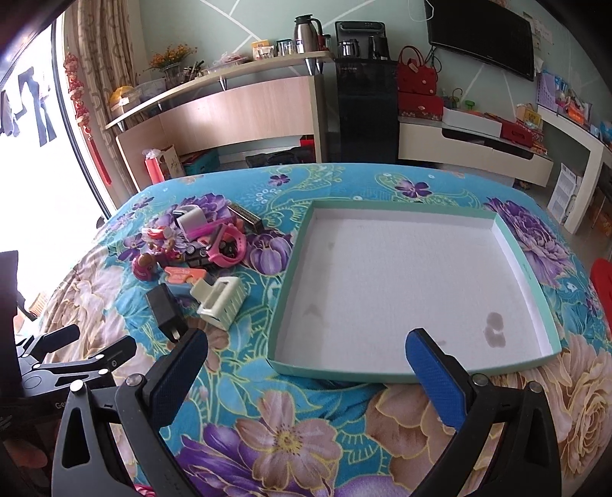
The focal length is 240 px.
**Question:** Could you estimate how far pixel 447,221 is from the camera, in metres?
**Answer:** 0.295 m

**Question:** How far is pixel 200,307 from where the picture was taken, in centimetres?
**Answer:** 22.1 cm

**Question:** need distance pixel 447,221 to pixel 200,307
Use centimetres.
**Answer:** 34.3 cm

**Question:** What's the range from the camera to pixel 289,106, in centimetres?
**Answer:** 120.8 cm

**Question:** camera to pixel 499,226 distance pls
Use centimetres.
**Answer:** 25.7 cm

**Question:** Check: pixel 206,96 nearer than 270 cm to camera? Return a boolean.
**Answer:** true

